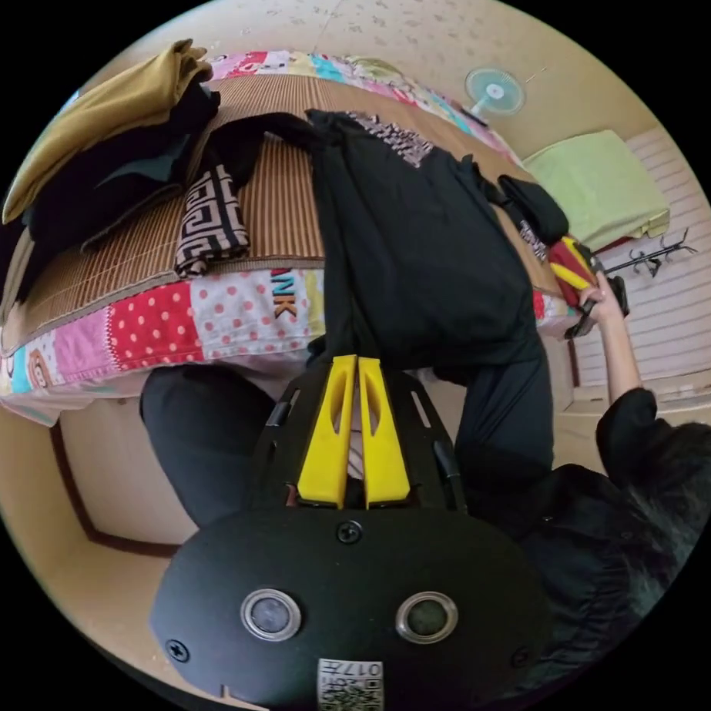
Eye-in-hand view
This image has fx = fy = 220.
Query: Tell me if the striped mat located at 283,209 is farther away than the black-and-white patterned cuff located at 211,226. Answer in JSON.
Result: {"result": true}
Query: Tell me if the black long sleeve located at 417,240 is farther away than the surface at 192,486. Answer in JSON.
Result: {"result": true}
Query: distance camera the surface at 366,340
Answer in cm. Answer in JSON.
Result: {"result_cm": 28.1}
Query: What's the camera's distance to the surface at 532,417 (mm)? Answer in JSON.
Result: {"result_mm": 341}
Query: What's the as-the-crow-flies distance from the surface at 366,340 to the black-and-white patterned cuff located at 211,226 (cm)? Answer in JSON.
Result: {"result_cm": 23.8}
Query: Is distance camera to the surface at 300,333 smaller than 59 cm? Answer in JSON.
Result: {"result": true}
